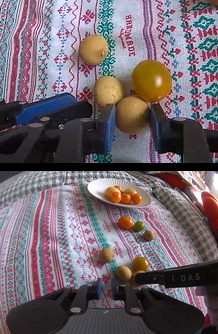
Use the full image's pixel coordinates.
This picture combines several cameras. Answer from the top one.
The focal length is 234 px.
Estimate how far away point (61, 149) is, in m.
0.072
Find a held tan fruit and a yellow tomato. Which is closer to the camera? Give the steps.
Held tan fruit: at (132, 114), depth ≈ 13.6 cm
Yellow tomato: at (151, 81), depth ≈ 15.9 cm
Compare the depths: 13.6 < 15.9
Closer: held tan fruit
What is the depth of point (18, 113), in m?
0.172
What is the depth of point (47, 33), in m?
0.254
